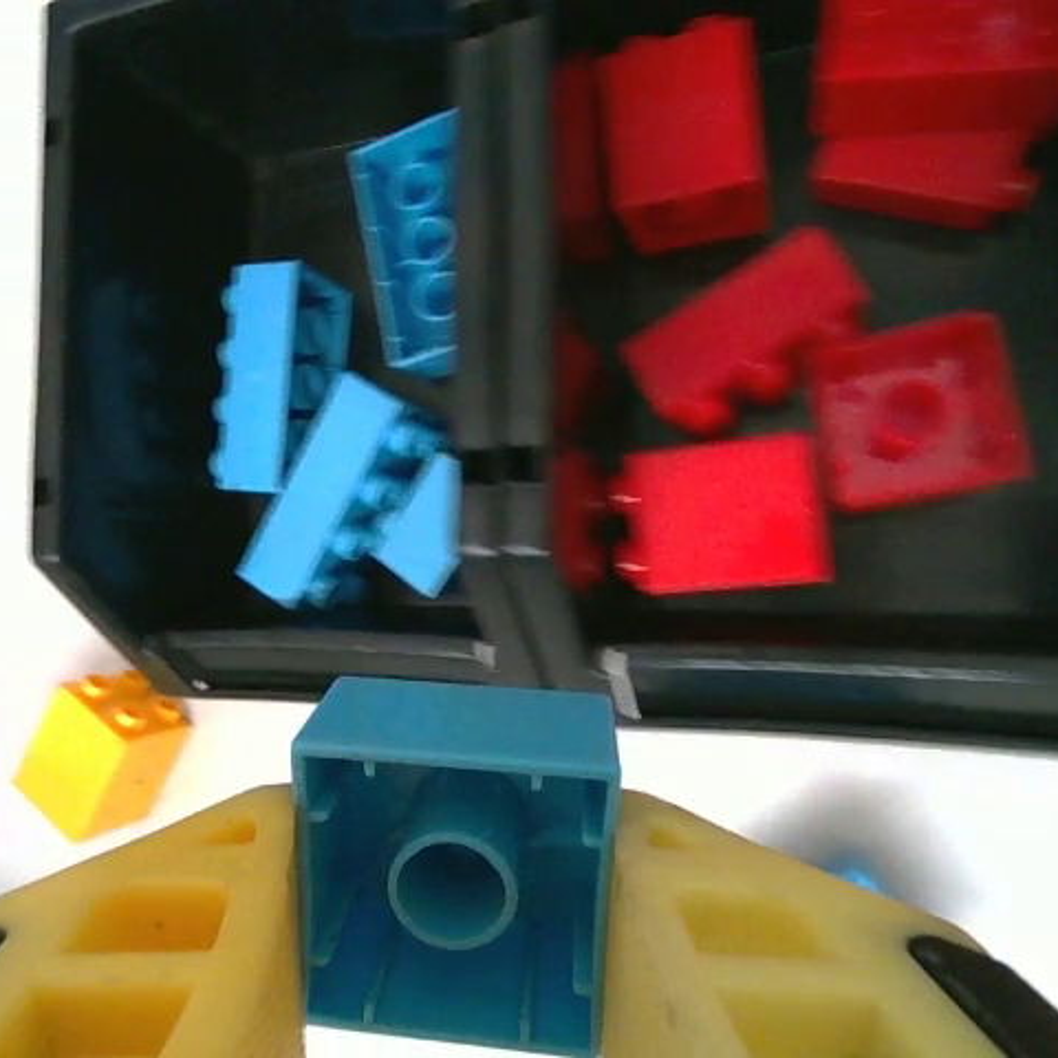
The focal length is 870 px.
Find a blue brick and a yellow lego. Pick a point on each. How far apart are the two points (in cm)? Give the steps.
Blue brick: pixel (287, 318), depth ≈ 23.7 cm
Yellow lego: pixel (106, 748), depth ≈ 25.9 cm
Offset in the image plane ≈ 13.7 cm
Depth offset = 25.9 − 23.7 = 2.2 cm
Total distance = √(offset in the image plane² + depth offset²) = √(13.7² + 2.2²) = 13.9 cm
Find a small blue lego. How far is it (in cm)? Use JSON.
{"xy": [415, 549], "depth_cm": 21.9}
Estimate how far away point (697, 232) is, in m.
0.214
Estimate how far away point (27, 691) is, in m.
0.315
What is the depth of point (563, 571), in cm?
16.4
